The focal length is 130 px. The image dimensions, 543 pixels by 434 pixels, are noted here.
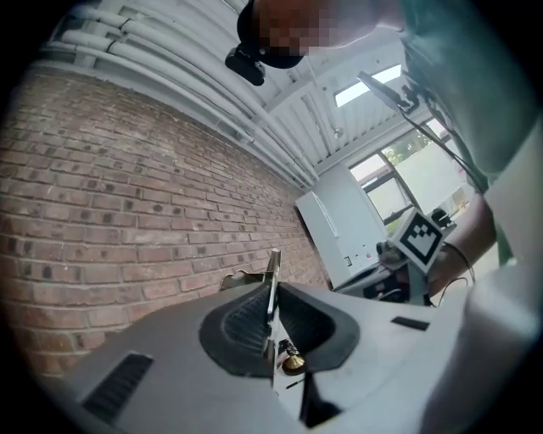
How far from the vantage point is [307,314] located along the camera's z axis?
2.76 inches

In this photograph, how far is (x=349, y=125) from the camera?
5.978ft

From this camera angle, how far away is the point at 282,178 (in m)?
2.001

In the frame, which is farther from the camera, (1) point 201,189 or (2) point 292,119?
(2) point 292,119

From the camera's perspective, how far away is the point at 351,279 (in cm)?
20.4

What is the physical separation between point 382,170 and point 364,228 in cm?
131.4

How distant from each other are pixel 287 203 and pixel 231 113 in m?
1.137

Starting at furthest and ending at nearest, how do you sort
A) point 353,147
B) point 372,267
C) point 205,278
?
1. point 353,147
2. point 205,278
3. point 372,267

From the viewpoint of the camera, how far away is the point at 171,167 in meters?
0.520

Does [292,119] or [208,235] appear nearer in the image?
[208,235]

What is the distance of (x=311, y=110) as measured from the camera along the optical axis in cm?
145.8

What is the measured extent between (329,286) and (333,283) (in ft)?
0.456

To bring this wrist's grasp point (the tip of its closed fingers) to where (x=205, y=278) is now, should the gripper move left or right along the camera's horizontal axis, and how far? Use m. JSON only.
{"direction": "left", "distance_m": 0.265}

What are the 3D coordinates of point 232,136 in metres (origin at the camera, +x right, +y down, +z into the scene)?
(-0.467, -0.933, 1.292)

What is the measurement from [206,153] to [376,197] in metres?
2.852

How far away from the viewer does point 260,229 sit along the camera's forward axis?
34.55 inches

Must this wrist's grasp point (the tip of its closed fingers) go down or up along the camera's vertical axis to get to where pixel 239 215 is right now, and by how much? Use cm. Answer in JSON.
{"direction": "up", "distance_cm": 5.9}

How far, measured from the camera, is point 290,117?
150.1 cm

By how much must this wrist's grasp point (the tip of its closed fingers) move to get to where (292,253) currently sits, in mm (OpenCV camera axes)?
(159, 264, 941)

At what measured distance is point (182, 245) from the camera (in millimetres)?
422

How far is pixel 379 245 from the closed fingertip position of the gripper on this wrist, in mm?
190

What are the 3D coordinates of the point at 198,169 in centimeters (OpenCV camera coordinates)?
(-43.8, -28.4, 67.2)

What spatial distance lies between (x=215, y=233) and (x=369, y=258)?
5.776 ft

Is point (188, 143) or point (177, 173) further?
point (188, 143)

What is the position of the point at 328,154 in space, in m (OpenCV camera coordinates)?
(1.204, -1.333, 2.449)

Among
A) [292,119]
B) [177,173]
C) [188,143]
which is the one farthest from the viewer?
[292,119]

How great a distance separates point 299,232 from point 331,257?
0.461 m
